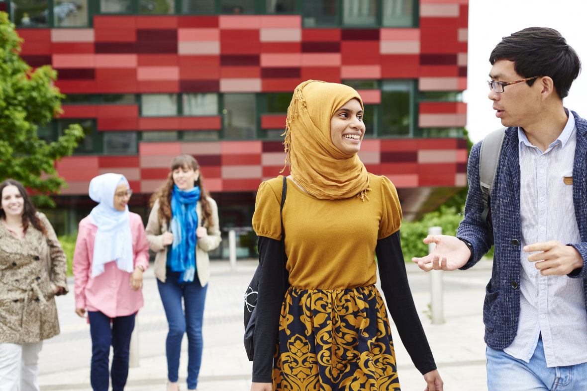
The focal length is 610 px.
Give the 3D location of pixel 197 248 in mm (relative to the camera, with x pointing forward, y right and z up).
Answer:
(5723, -896, -491)

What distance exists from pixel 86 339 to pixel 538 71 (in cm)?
794

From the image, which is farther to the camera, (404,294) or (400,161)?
(400,161)

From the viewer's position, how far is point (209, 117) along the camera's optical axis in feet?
74.4

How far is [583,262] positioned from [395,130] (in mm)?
21556

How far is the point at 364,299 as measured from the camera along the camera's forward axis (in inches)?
109

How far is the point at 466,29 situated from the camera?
2314 centimetres

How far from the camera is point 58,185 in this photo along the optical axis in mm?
20500

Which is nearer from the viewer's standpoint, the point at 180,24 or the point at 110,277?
the point at 110,277

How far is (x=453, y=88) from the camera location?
23.1 m

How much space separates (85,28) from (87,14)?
54cm

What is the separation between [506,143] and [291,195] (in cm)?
96

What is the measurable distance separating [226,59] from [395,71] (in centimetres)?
631

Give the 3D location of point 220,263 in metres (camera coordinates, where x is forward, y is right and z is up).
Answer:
(22.91, -2.73, -2.52)

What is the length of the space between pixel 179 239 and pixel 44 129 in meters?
19.3

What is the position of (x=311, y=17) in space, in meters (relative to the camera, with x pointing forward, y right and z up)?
(23.14, 0.68, 6.72)

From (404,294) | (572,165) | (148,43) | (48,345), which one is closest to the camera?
(572,165)

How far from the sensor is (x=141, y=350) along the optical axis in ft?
26.3

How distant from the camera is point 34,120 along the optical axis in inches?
781

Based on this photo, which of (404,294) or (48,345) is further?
(48,345)

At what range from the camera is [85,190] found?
73.9 ft

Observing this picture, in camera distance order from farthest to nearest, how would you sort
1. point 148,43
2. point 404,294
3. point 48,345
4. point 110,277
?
point 148,43, point 48,345, point 110,277, point 404,294

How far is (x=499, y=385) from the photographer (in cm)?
253
